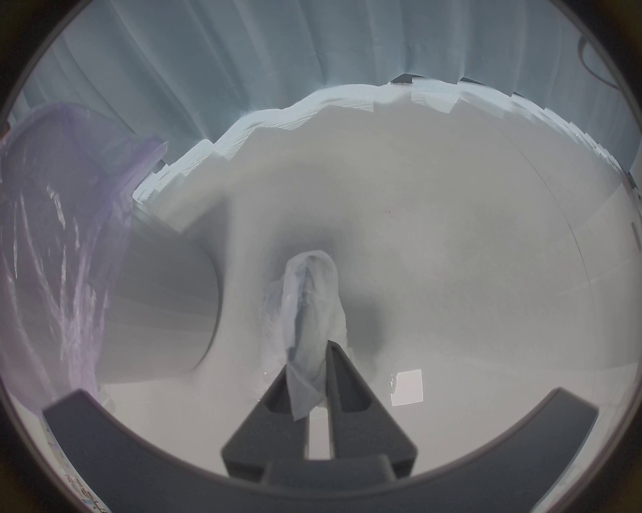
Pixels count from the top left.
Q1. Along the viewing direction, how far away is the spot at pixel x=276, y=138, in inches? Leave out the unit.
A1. 10.9

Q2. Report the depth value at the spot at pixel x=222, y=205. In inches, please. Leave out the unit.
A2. 9.6

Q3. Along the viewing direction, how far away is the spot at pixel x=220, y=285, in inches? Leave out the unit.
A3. 7.4

